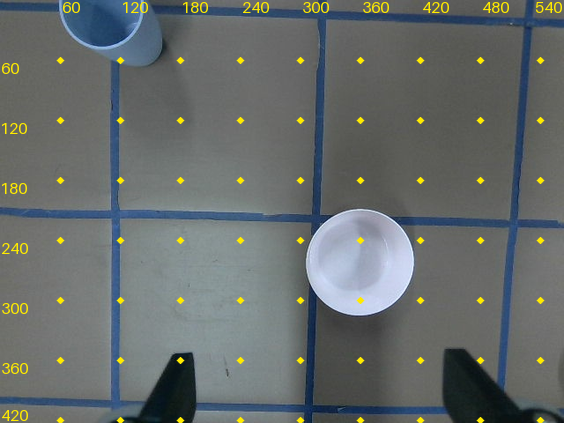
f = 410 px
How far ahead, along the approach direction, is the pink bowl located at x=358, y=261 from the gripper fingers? 334 millimetres
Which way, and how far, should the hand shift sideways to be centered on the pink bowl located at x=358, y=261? 76 millimetres to the right
